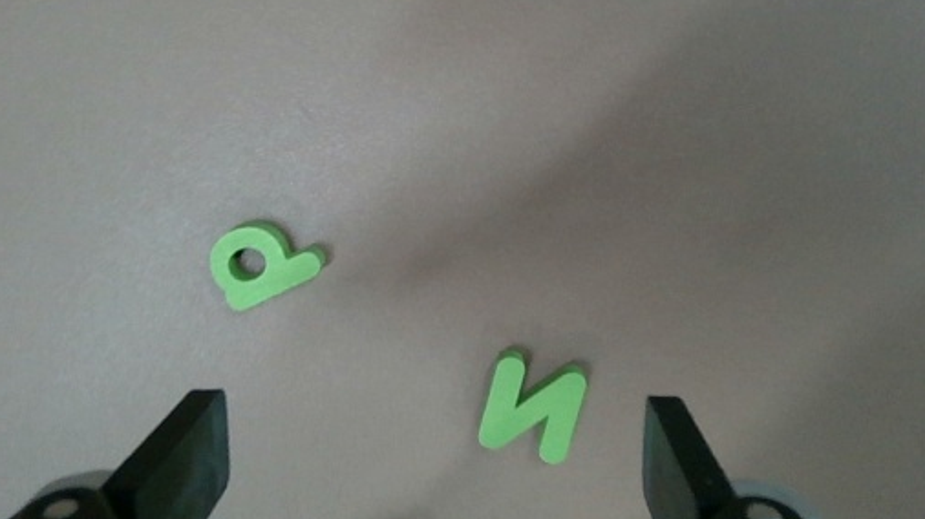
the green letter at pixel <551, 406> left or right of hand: Right
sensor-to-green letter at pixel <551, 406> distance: 229 millimetres
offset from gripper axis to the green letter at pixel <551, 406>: Right 33 millimetres, then down 22 millimetres
